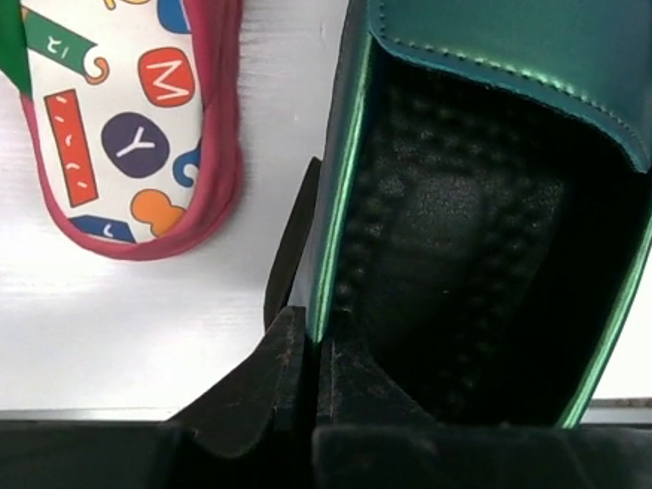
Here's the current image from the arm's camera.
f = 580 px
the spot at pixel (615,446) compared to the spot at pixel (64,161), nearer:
the spot at pixel (615,446)
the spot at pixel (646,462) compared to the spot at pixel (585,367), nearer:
the spot at pixel (646,462)
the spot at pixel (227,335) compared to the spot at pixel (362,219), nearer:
the spot at pixel (362,219)
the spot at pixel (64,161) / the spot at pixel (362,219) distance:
0.135 m
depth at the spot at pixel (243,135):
0.276 m
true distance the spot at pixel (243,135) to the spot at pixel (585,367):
0.192 m
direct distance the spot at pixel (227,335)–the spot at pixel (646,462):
0.274 m
